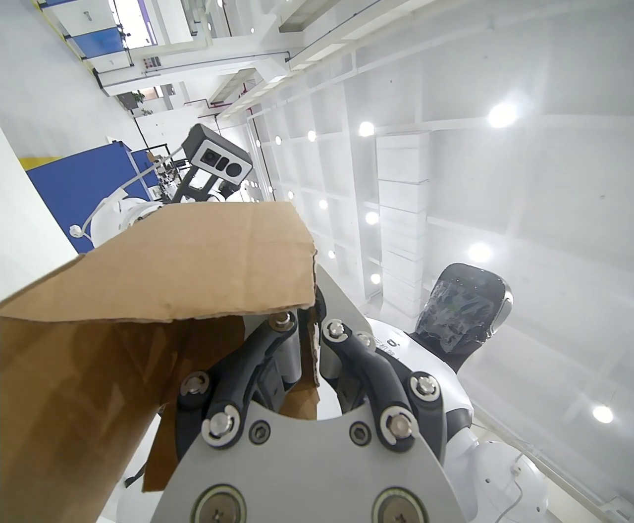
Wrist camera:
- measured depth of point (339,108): 5.2 m
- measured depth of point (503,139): 3.3 m
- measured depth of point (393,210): 4.9 m
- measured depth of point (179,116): 6.3 m
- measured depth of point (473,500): 0.3 m
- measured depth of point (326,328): 0.1 m
